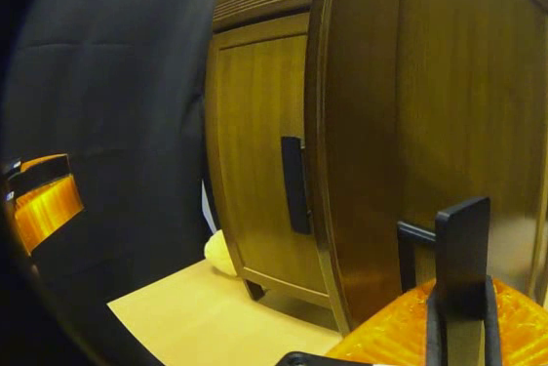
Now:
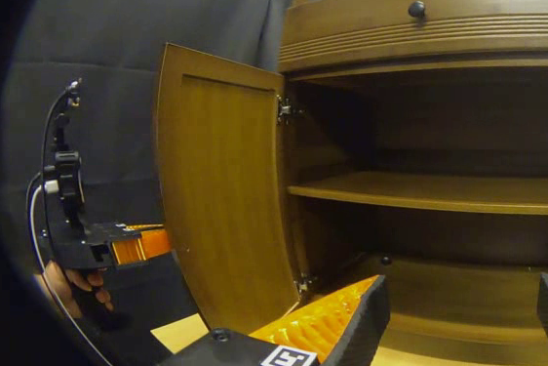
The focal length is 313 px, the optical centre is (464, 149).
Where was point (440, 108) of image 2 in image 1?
hidden
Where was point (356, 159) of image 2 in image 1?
hidden
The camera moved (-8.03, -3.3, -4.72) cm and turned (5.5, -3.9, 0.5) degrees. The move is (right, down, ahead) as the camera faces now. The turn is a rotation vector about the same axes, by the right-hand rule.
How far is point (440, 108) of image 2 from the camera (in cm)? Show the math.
In image 1: hidden, so can't triangulate
Depth by eye ≈ 78.4 cm
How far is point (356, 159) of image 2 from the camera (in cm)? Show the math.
In image 1: hidden, so can't triangulate
Depth by eye ≈ 74.0 cm
